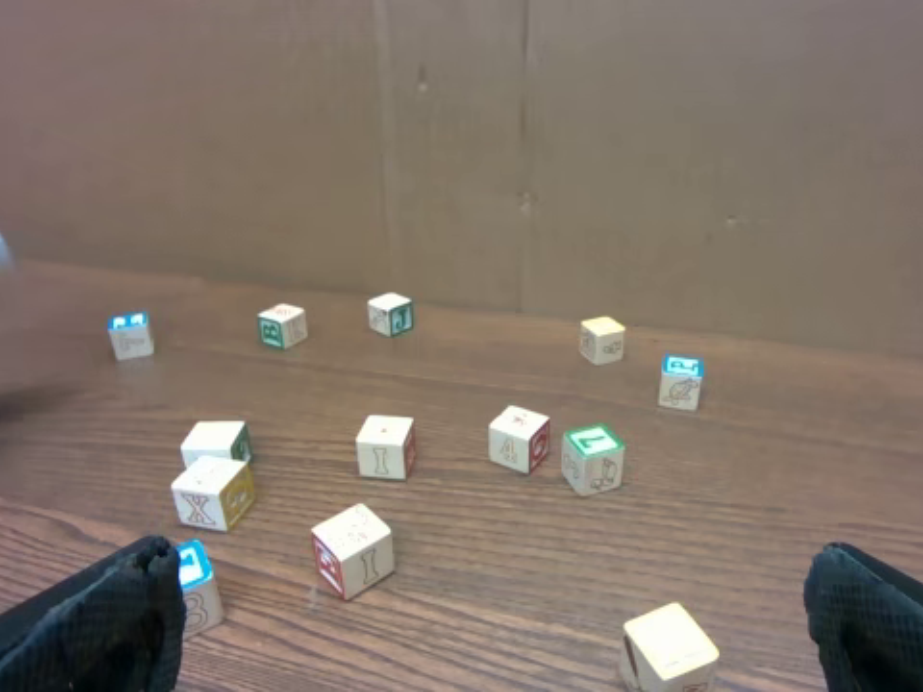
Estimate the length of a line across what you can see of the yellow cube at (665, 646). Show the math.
Real span ≈ 3.8 cm
Opposite edges: (623, 646), (716, 646)
Span in pixels = 716 - 623 = 93 px
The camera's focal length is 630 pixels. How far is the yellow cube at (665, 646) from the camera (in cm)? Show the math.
Depth = focal length × real span / span in pixels = 630 × 3.8 / 93 = 25.7 cm
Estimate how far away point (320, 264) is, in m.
0.694
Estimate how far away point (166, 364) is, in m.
0.547
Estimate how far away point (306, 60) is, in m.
0.595
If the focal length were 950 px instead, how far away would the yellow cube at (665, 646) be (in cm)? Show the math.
Depth = focal length × real span / span in pixels = 950 × 3.8 / 93 = 38.8 cm
